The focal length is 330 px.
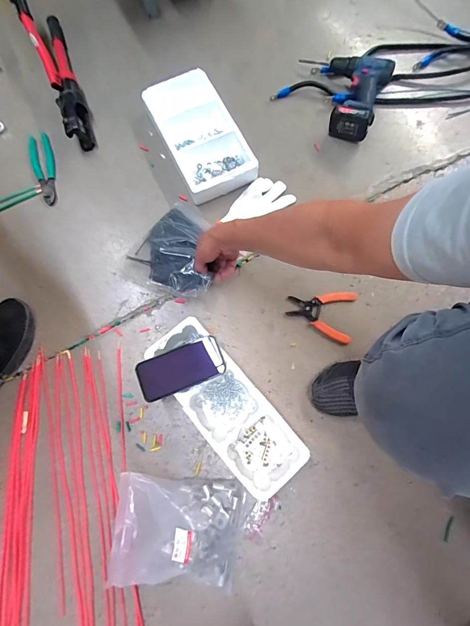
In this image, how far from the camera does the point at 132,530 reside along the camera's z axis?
22.42 inches

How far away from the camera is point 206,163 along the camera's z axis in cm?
81.5

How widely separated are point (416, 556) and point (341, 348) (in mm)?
402

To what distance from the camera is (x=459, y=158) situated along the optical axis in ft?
2.69

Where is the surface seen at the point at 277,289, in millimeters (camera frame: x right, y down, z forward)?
(95, -53, 748)

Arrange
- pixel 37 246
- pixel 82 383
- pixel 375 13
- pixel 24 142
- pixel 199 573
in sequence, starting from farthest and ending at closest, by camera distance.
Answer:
pixel 375 13
pixel 24 142
pixel 37 246
pixel 82 383
pixel 199 573

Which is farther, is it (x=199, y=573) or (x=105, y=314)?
(x=105, y=314)

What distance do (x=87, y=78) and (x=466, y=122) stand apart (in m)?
1.00

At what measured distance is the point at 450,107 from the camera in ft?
2.81

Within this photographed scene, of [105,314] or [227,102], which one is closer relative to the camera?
[105,314]

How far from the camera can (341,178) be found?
0.81 meters

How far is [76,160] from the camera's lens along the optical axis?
84.2 cm

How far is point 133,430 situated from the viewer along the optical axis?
673mm

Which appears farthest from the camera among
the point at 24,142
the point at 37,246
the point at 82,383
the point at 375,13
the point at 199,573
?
the point at 375,13

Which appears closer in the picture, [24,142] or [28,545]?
[28,545]

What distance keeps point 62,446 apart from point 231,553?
382 millimetres

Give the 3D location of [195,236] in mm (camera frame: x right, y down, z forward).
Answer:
(-86, -170, 740)

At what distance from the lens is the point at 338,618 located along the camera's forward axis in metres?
0.60

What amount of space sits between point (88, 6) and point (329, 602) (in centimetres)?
160.6

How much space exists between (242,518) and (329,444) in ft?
0.72

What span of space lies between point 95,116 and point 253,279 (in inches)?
23.57

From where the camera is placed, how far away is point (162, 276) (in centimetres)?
70.6

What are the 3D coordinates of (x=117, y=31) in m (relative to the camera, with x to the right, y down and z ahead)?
(-0.337, -0.805, 0.957)
